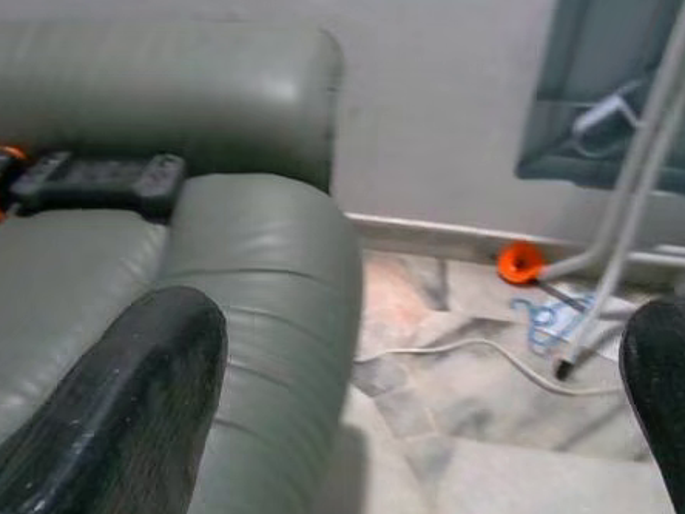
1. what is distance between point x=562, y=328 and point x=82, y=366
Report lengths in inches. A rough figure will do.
50 inches
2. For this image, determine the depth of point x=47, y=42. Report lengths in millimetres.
891 millimetres
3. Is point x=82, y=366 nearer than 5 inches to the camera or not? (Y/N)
Y
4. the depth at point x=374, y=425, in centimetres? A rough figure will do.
104 centimetres
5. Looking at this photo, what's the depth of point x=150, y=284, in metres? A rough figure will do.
0.72 metres
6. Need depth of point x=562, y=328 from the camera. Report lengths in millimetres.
1236 millimetres
